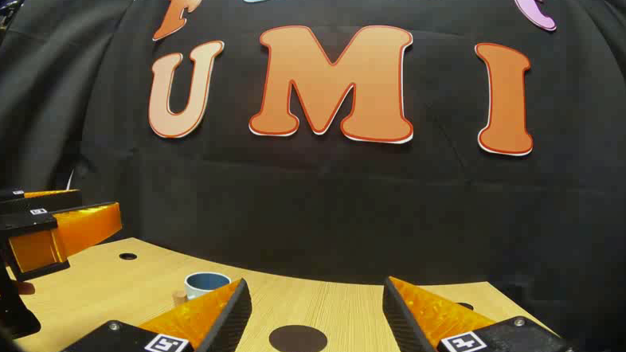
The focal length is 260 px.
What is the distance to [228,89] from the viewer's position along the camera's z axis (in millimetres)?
564

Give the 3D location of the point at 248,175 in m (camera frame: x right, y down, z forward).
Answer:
(-0.144, -0.001, 0.561)

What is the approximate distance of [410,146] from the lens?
1.540ft

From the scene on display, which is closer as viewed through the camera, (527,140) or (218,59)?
(527,140)

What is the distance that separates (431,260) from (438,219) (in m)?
0.108

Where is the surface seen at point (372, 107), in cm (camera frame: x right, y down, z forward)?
(11.8, -15.5, 48.0)

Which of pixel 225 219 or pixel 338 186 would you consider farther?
pixel 225 219

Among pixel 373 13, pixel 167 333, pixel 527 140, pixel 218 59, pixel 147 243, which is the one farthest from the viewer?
pixel 147 243

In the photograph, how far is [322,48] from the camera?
49.9cm

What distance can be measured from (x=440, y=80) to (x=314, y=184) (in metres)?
0.360

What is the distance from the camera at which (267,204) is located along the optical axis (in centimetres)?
55.6

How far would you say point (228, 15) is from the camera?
574 mm

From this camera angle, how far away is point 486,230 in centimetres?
44.8

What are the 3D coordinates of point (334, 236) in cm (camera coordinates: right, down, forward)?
(4.5, 14.6, 53.0)

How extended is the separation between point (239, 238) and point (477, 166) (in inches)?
22.17

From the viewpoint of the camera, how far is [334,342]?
0.314 m

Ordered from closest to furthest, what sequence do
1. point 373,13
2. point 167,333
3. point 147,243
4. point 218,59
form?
point 167,333 < point 373,13 < point 218,59 < point 147,243

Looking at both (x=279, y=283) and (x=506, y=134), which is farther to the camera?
(x=279, y=283)

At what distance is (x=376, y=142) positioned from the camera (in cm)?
48.6

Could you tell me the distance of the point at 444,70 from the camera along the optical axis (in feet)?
1.423

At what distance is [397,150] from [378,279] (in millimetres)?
326

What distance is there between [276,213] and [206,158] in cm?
23.2

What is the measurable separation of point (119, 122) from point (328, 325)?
88.1 centimetres
